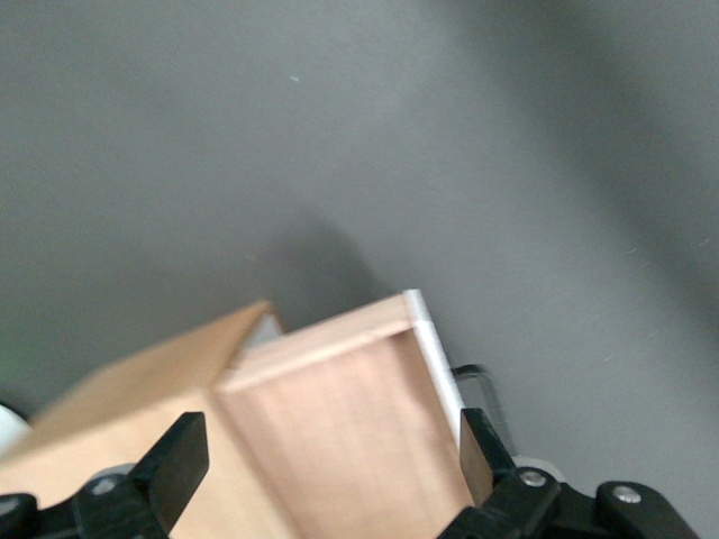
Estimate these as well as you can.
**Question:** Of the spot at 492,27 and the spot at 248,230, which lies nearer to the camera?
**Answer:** the spot at 492,27

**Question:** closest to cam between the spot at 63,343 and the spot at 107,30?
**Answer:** the spot at 107,30

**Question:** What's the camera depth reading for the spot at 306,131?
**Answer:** 47.3cm

